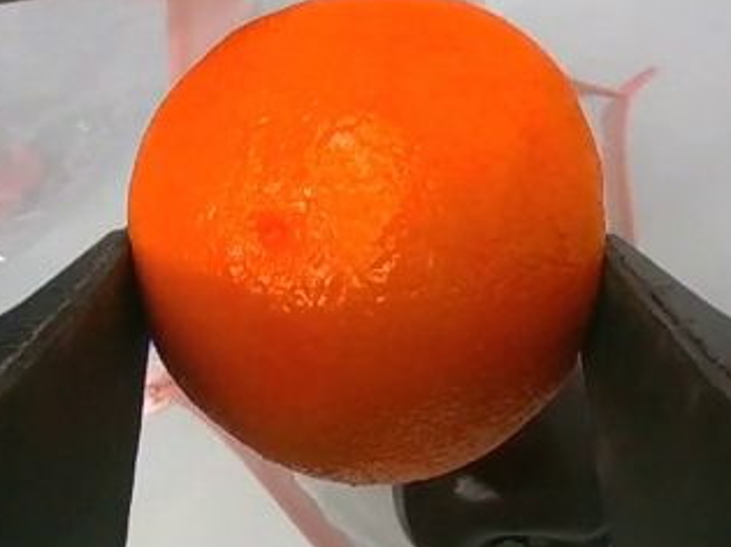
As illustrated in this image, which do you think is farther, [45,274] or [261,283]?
[45,274]

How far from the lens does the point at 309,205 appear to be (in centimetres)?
11.8

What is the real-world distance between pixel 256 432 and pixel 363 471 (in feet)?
0.054

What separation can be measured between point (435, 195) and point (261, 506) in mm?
315

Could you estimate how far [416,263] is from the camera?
0.118 meters

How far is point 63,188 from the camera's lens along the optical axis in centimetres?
49.9

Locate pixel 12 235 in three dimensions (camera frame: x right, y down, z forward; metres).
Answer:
(-0.189, -0.024, 0.489)

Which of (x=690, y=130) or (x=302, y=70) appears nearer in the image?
(x=302, y=70)

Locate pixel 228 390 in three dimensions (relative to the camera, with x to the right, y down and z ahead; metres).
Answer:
(-0.019, 0.015, 0.129)

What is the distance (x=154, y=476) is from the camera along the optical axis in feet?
1.387

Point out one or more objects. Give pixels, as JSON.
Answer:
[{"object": "near-black plum", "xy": [507, 504]}]

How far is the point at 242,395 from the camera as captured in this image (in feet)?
0.419

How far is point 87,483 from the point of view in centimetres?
11.0

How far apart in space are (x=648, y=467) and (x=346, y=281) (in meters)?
0.043

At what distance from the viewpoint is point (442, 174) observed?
0.118 m

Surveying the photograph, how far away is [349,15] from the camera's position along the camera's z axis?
13.2cm

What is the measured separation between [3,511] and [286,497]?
0.327 metres
